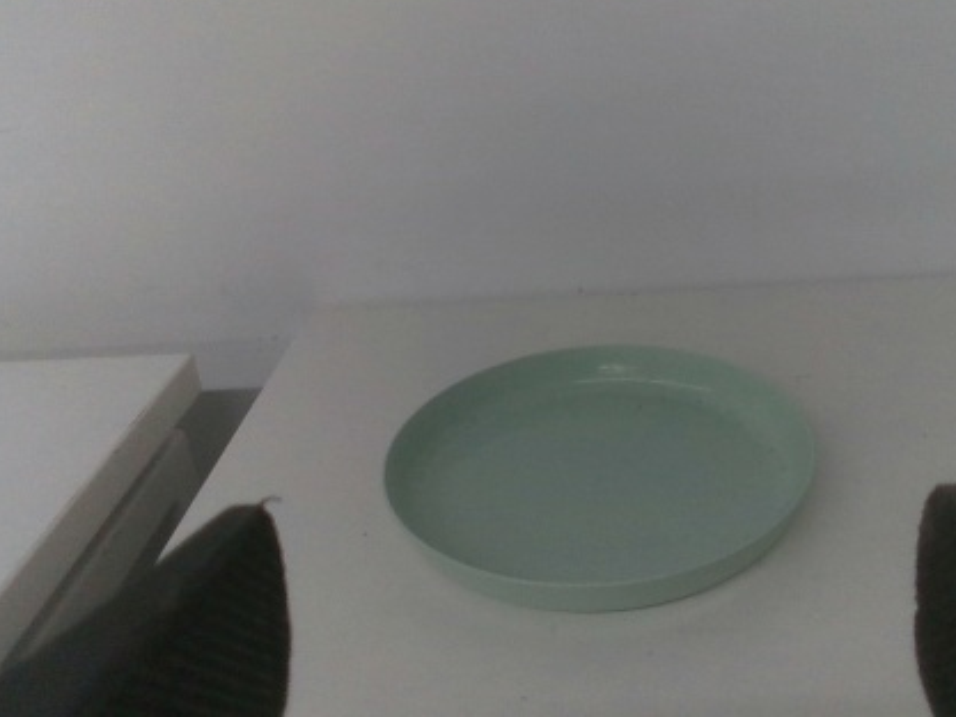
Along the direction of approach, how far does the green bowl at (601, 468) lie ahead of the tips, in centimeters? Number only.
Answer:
30.2
